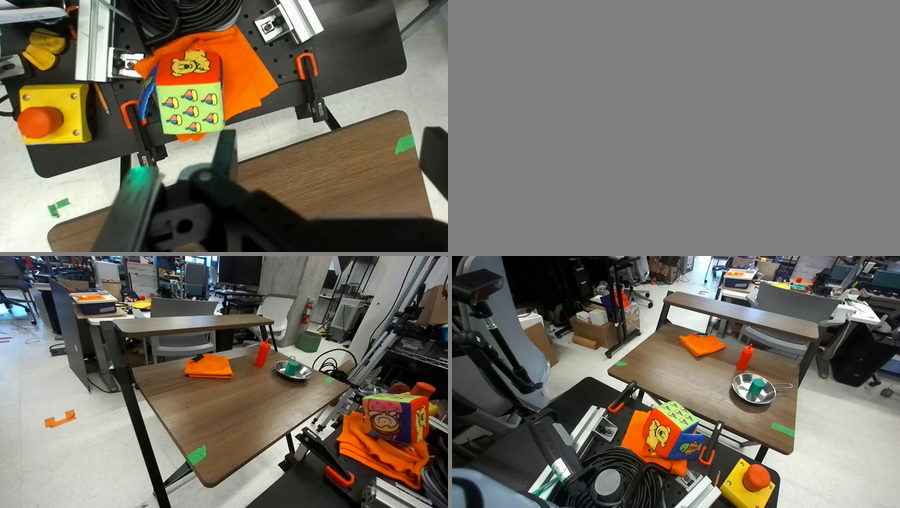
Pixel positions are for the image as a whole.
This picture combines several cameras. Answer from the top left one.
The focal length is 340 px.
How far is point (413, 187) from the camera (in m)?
0.62
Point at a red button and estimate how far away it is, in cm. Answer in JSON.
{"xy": [40, 122], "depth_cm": 43.0}
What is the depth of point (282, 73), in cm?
54.5
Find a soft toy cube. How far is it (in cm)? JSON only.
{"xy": [190, 95], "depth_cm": 41.7}
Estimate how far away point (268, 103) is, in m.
0.55
